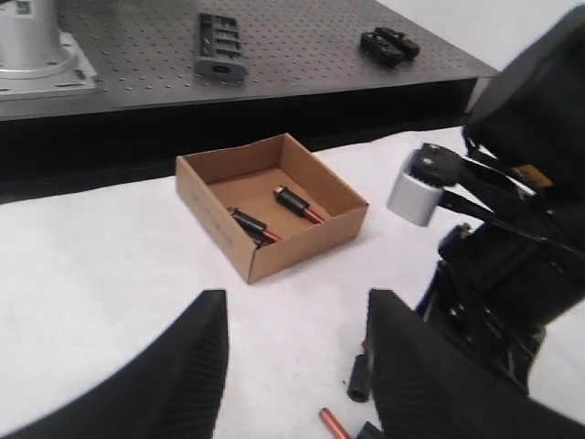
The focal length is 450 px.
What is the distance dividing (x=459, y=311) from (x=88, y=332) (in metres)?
0.275

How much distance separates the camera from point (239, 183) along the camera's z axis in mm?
535

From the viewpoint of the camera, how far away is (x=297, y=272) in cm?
44.9

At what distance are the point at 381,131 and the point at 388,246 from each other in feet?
0.956

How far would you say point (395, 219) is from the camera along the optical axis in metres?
0.547

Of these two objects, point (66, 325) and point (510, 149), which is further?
point (66, 325)

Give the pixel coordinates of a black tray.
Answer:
(220, 46)

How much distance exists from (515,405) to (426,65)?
84.7 cm

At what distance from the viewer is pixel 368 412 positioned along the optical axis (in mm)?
352

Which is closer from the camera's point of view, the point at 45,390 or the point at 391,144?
the point at 45,390

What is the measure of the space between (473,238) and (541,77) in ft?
0.346

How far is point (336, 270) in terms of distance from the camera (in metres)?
0.461

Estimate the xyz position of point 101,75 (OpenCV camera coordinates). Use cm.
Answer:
(-23.1, -15.1, 55.0)

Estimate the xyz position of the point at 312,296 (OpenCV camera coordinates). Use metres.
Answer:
(0.018, 0.092, 0.428)

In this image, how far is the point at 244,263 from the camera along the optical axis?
0.415 m

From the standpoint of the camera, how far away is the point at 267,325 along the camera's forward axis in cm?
39.4

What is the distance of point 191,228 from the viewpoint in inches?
18.25
